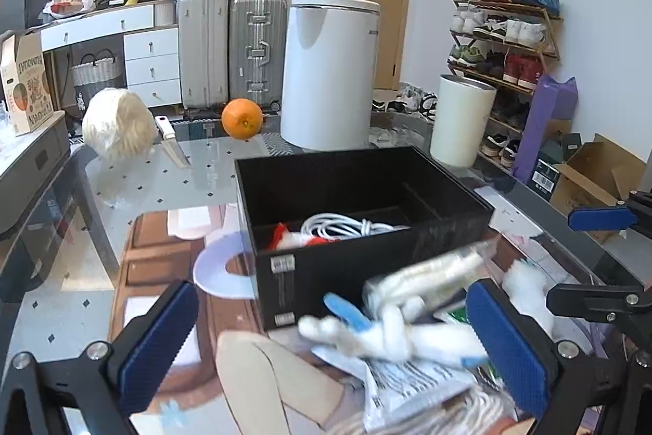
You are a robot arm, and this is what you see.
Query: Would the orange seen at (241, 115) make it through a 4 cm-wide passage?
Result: no
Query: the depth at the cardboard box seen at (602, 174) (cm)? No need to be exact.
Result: around 106 cm
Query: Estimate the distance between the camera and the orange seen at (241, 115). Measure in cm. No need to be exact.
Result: around 44 cm
